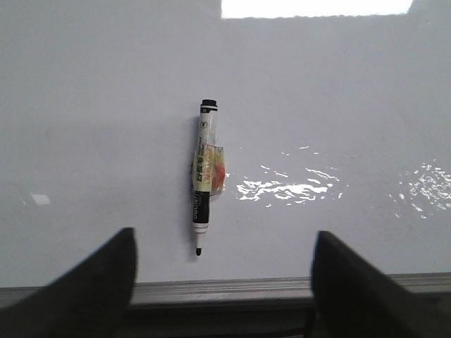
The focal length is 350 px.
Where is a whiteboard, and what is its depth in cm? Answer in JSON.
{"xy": [338, 106], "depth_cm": 33.4}
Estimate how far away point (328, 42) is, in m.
0.335
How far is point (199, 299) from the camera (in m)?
0.314
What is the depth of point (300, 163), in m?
0.329
